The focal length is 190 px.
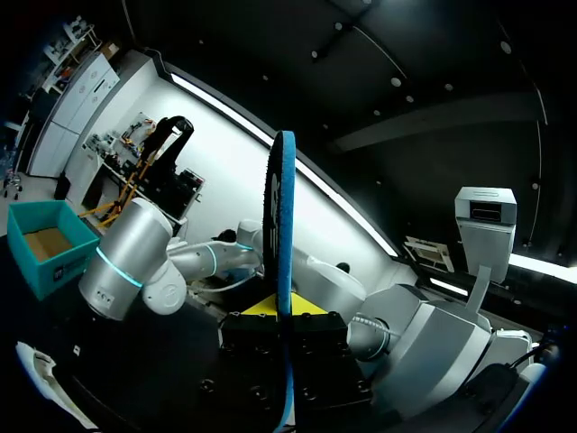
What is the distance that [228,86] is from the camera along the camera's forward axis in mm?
2380

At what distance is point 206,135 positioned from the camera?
8.971 ft

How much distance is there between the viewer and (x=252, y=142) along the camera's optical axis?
3038mm

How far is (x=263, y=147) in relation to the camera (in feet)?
10.233

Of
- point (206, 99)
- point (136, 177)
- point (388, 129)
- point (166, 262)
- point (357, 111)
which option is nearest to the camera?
point (166, 262)

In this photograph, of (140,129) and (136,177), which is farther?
(140,129)

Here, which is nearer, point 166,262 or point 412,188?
point 166,262

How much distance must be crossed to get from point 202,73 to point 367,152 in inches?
121.66

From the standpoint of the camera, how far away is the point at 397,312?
16.14 inches

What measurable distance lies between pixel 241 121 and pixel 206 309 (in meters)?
2.726

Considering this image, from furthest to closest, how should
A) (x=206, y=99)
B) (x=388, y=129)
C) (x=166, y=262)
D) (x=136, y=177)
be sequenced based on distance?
(x=206, y=99) → (x=136, y=177) → (x=388, y=129) → (x=166, y=262)

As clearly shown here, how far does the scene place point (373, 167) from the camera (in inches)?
122.33

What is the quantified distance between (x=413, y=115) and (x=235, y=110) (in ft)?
7.813

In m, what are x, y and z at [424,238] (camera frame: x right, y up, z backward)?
(2.534, -0.325, -2.857)

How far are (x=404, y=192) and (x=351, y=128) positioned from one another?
5.362 feet

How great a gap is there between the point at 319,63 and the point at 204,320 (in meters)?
2.766

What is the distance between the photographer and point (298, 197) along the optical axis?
135.31 inches

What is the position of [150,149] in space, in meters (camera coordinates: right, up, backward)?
(-1.637, 0.857, -1.728)

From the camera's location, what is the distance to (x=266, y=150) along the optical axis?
3.144 metres

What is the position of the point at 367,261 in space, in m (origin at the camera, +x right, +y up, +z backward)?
(1.927, -0.964, -4.230)

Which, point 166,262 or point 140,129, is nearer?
point 166,262

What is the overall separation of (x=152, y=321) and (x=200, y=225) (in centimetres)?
248.1

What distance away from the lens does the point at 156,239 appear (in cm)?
23.4
